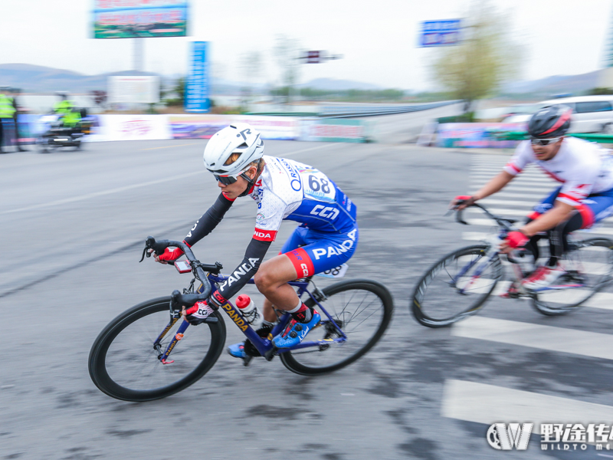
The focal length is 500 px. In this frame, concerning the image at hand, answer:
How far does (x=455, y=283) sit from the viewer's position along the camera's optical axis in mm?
4439

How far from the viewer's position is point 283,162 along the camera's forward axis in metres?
3.33

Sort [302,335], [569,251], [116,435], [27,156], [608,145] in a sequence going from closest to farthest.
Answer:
[116,435] → [302,335] → [569,251] → [27,156] → [608,145]

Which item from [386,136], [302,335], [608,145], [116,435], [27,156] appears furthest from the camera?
[386,136]

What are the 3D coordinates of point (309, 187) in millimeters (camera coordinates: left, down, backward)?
(-17, -279, -3253)

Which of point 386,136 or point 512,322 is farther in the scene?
point 386,136

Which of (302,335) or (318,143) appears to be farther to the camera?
(318,143)

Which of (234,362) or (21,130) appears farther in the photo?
(21,130)

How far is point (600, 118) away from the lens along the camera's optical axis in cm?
2034

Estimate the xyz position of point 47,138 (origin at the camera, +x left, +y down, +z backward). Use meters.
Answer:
(8.84, -3.13, -16.82)

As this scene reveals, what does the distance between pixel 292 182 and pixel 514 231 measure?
195 cm

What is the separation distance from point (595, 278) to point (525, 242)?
4.66 ft

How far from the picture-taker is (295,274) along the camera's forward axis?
3.23 meters

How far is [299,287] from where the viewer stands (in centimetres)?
345

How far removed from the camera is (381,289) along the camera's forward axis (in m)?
3.63

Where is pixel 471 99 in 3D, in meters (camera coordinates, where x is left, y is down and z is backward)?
(-12.51, -9.90, -37.79)

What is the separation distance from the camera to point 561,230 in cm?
438

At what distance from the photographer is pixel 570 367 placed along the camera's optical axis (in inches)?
148

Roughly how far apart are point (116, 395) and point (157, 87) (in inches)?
1391

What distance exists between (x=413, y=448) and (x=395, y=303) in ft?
7.29

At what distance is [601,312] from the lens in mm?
4830

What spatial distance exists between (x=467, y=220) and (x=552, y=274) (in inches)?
161

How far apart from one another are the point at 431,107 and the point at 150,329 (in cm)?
8111
